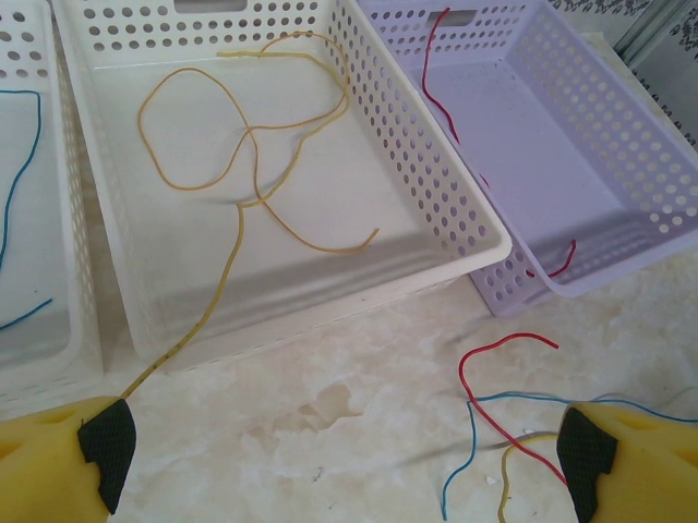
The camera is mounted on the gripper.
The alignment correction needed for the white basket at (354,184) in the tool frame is 9 mm right and 37 mm down.
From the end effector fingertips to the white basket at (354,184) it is 328 mm.
